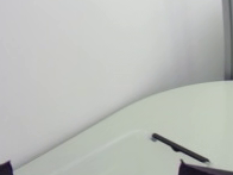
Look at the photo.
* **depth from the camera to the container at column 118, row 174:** 425 millimeters.
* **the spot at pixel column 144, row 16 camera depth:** 912 millimeters.
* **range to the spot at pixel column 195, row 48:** 1172 millimeters.
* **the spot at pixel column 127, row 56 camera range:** 894 millimeters.
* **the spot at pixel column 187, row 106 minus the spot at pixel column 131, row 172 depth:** 409 millimeters.
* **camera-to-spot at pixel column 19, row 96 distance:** 652 millimeters.
